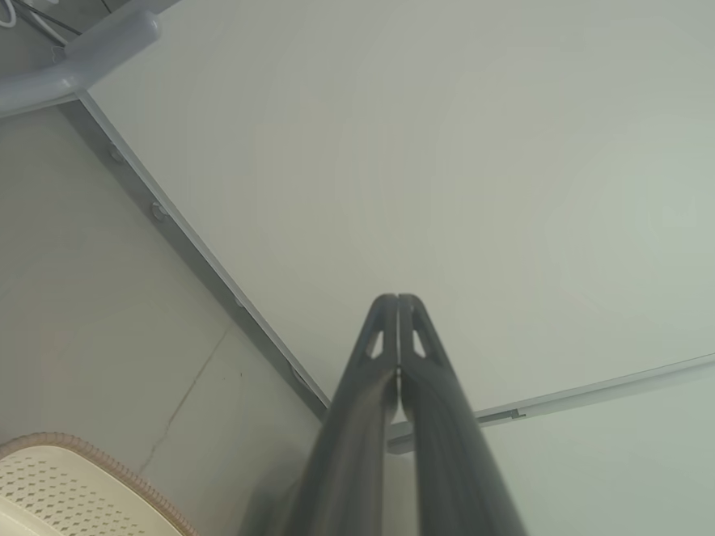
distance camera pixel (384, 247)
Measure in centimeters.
71.5cm
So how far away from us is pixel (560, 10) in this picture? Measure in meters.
0.481m
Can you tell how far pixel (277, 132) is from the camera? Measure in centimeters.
62.6cm
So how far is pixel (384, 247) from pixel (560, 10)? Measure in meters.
0.435m
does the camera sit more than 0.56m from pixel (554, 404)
yep
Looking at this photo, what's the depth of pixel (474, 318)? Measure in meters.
0.782m
